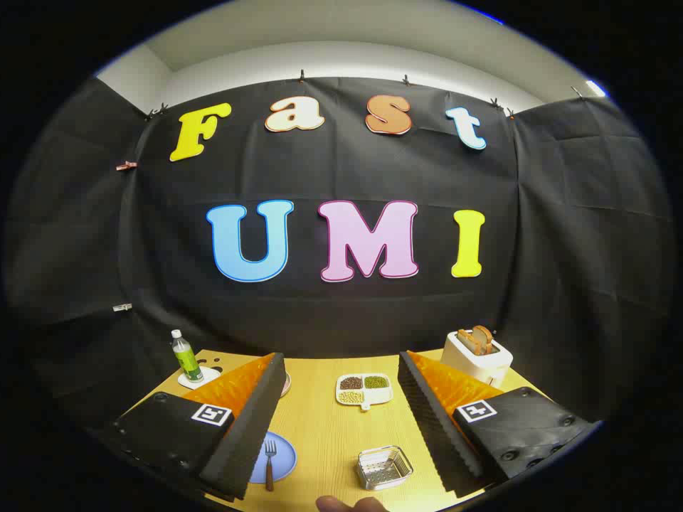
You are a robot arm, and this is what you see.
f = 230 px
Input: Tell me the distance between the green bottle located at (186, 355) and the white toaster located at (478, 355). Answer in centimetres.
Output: 80.7 cm
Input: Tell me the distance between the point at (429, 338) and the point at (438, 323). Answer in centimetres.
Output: 7.7 cm
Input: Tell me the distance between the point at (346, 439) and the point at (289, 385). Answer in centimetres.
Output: 29.4 cm
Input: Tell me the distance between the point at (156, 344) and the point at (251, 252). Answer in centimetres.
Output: 70.4 cm
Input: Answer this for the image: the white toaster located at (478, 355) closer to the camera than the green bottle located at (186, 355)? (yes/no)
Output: Yes
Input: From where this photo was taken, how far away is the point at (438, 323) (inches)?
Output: 31.8 in
